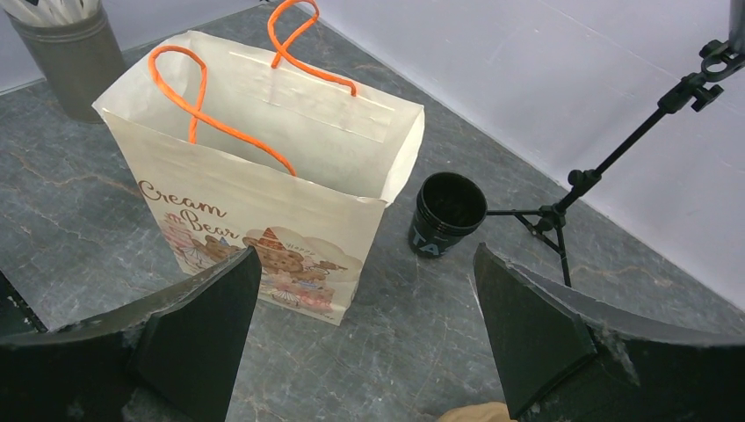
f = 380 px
Compute the distance along the gripper's forward axis from the finger tips to the small tripod at pixel (715, 53).
A) 7 in
B) 11 in
B
what's the side-to-side gap from the fingers to the small tripod at pixel (715, 53)
A) right by 13 in
B) left by 13 in
A
